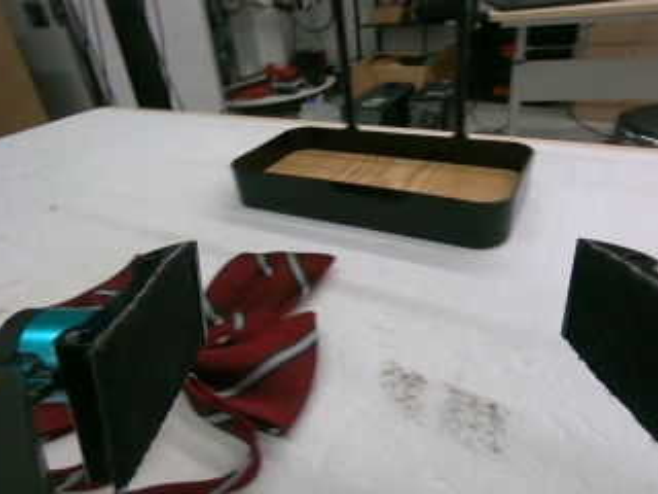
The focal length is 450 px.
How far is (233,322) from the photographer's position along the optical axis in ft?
0.684

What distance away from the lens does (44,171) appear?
453mm

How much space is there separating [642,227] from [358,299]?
6.84 inches

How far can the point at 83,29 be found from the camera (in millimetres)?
1209

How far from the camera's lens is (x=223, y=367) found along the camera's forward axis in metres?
0.179

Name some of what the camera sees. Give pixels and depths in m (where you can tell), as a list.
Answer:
- tray (385, 190): 0.264 m
- striped bow tie (256, 309)

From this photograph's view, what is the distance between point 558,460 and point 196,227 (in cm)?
25.1

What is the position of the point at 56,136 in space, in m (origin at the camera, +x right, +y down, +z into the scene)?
(-0.350, -0.142, 0.578)

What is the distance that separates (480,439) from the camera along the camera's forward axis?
15.4 centimetres

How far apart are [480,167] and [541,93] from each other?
1.670 metres

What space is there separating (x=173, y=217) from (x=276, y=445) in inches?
8.39

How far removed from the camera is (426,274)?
0.237 metres

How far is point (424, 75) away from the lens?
2.325 m

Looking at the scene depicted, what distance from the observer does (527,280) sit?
0.734ft

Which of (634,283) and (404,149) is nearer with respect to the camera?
(634,283)

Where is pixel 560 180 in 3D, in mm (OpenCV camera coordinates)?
(167, -48, 319)

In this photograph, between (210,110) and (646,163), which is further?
(210,110)
